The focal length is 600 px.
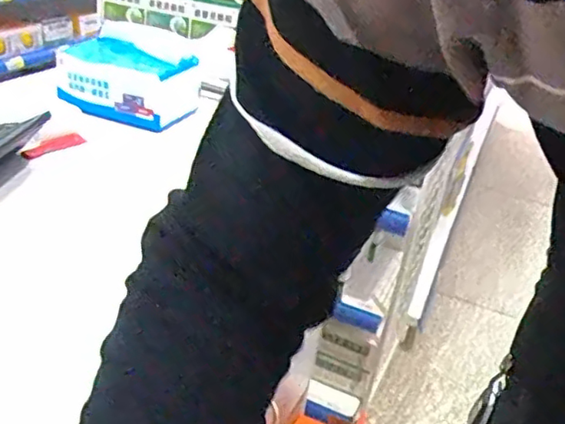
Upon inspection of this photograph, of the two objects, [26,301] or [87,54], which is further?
[87,54]

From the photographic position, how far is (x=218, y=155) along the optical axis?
28.5cm

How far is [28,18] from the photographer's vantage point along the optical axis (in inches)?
67.85

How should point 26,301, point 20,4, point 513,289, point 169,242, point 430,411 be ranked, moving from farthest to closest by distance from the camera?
point 513,289 > point 20,4 > point 430,411 > point 26,301 > point 169,242

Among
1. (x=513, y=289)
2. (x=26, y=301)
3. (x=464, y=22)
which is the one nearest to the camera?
(x=464, y=22)

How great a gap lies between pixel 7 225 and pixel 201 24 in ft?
2.42

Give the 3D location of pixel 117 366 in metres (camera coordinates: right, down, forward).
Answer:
(-0.081, 0.075, 0.292)

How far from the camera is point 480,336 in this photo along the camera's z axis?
1728 mm

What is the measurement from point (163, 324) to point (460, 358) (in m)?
1.51

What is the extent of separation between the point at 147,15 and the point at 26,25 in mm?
753

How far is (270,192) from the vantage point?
0.28 m

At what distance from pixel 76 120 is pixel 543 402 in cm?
47.7

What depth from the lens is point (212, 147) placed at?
28.6cm

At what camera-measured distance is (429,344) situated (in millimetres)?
1685

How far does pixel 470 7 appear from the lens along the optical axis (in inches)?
6.82

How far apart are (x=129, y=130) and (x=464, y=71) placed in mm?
492

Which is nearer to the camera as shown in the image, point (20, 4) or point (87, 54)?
point (87, 54)

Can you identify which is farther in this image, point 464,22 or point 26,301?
point 26,301

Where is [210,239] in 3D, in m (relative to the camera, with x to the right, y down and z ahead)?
(-0.035, 0.013, 0.288)

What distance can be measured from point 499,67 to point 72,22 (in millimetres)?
1990

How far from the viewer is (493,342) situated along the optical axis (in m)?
1.71

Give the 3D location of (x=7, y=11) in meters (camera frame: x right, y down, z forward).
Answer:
(-0.755, -0.549, 1.624)

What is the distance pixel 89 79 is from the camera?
0.62 metres
